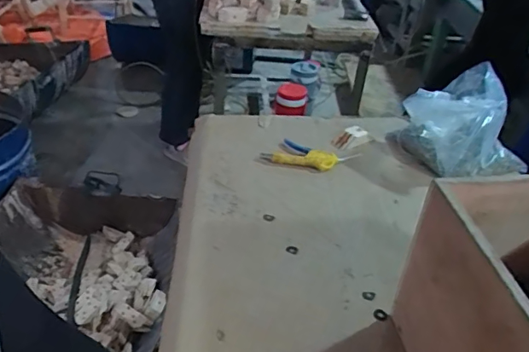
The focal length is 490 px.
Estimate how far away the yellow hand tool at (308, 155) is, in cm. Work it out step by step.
Edge pixels: (260, 158), (358, 154)
True span parallel to the image plane ≈ 19.7 cm
Span in pixels = √((358 - 260)² + (158 - 154)²) = 98 px
Distance from the camera = focal length · true span / span in pixels = 490 · 19.7 / 98 = 98.5 cm
